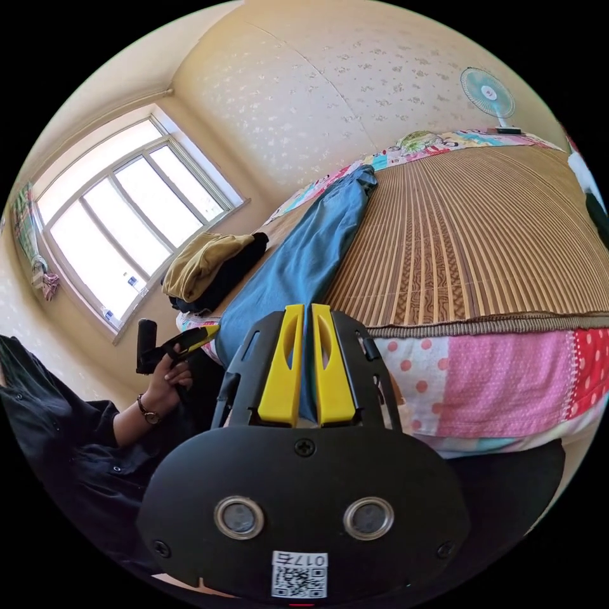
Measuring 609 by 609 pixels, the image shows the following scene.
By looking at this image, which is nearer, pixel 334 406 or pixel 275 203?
pixel 334 406

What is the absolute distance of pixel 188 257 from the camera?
0.551m

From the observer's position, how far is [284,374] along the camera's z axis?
0.073 m

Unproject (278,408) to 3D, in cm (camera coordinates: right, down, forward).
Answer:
(-1.0, 3.6, 6.0)

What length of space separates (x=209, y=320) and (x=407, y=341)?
0.500 metres

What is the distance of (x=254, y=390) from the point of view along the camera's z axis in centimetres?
6.6

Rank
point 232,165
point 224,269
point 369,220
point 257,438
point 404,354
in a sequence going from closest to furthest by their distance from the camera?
point 257,438 < point 404,354 < point 369,220 < point 224,269 < point 232,165

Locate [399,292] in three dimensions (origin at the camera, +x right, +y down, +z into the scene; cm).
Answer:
(9.8, -1.9, 16.8)

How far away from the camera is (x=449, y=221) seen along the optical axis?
18.2 cm

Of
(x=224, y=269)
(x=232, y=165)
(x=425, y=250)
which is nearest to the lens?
(x=425, y=250)

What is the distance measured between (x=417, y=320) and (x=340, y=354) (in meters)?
0.097

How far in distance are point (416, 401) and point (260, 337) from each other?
12.0cm

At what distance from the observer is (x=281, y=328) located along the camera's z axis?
0.097m

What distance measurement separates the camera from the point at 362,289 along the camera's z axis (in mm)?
208

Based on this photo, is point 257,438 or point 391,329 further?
point 391,329

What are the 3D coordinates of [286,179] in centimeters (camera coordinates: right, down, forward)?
(-18.8, -133.1, 150.0)

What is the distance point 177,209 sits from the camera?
1303mm

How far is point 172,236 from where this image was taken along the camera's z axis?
1.292 meters

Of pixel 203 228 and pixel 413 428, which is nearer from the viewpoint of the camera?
pixel 413 428

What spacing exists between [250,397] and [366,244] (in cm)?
28.0

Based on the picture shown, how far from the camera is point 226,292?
1.751 ft

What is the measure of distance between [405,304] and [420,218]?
185 millimetres

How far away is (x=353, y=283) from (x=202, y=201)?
2.038 meters
